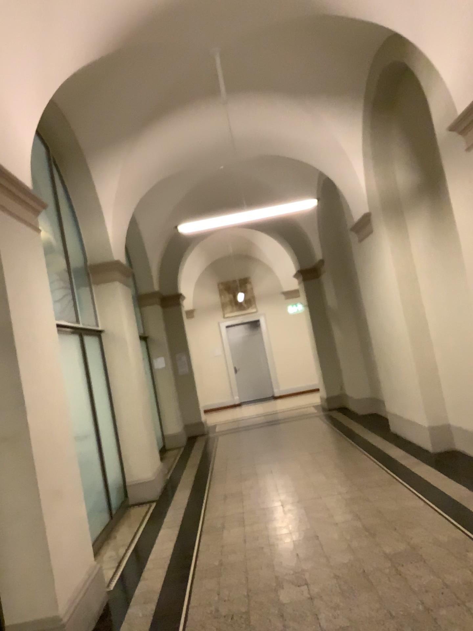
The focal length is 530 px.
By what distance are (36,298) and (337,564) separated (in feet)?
8.98

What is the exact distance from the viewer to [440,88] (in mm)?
4246

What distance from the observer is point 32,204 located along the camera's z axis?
366 centimetres

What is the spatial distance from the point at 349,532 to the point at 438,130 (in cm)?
337

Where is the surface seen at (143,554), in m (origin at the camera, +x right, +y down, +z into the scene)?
(-0.79, 2.11, 4.53)

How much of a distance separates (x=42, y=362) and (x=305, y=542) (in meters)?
2.45

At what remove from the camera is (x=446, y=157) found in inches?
176

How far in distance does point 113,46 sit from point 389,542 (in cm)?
486

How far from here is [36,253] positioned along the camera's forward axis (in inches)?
140

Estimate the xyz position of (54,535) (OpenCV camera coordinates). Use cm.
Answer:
(-109, 137, 319)

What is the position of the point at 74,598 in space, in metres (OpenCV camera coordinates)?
(-1.00, 1.80, 3.28)

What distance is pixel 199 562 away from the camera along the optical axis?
417cm

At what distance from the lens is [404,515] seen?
170 inches

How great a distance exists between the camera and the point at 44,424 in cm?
340

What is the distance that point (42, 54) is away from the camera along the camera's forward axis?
382 cm

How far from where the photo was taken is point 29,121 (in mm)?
3791
